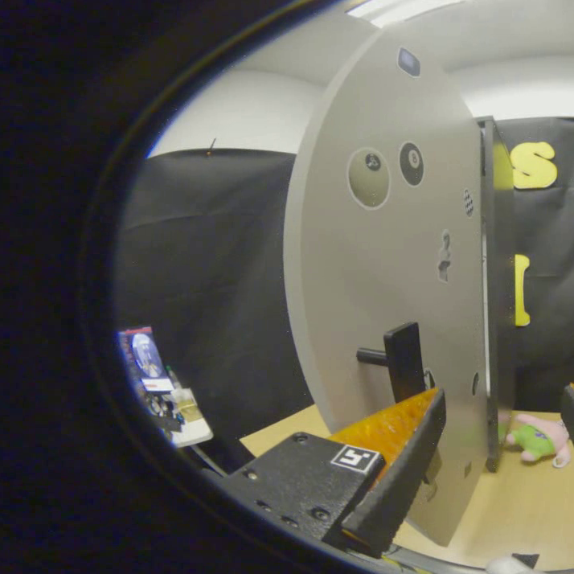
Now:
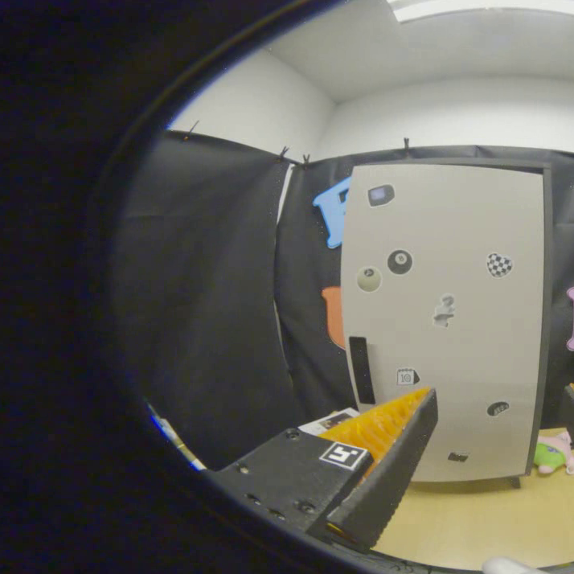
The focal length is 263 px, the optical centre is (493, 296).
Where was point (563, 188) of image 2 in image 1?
[573, 151]
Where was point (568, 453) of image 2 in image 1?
[562, 440]
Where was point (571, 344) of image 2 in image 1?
out of view
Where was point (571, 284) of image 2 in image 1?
out of view
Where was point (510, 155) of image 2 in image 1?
[516, 127]
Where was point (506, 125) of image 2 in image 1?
[513, 99]
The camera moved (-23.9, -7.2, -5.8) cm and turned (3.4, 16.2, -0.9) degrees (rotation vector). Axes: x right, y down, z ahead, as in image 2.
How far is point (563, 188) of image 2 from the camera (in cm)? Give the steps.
In image 1: (573, 151)
Lens distortion: too large to triangulate
Depth ~ 105.0 cm
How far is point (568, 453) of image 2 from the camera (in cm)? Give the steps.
In image 1: (562, 440)
Lens distortion: too large to triangulate
Depth ~ 69.7 cm
